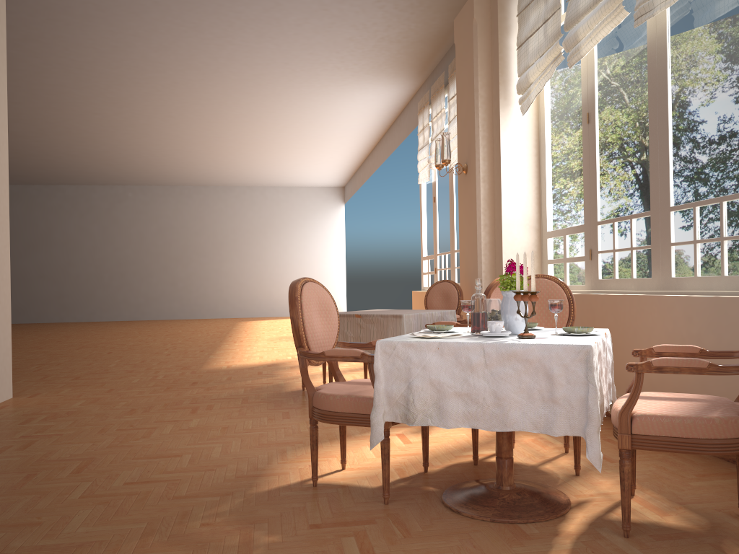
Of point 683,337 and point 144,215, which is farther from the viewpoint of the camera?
point 144,215

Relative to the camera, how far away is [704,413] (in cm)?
215

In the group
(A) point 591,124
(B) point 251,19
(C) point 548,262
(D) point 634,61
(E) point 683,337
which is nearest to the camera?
(E) point 683,337

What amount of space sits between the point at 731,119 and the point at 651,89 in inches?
29.6

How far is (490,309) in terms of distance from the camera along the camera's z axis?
2.63m

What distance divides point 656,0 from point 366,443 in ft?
9.66

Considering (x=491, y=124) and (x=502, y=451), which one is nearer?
(x=502, y=451)

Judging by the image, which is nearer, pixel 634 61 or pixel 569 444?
pixel 569 444

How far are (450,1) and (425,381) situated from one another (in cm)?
590

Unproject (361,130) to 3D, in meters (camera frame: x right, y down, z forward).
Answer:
(-0.15, -3.08, 12.76)

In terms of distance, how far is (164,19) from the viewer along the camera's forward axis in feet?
24.2

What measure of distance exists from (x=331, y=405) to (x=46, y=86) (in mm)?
9138

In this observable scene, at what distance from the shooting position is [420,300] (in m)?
9.26

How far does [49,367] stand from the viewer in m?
7.52

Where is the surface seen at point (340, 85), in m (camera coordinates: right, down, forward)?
(-0.44, -3.09, 9.90)

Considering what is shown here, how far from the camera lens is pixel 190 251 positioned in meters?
19.2

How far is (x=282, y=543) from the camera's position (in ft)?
7.24

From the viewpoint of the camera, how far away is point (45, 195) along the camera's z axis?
18569 mm

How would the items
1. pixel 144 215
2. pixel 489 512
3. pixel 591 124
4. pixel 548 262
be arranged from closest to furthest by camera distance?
pixel 489 512 < pixel 591 124 < pixel 548 262 < pixel 144 215

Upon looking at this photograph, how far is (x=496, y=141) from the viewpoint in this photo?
554cm

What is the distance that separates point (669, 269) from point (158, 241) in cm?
1733

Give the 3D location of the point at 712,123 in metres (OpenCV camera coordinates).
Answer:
(1.82, -0.85, 3.39)

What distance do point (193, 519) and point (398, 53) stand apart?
741cm
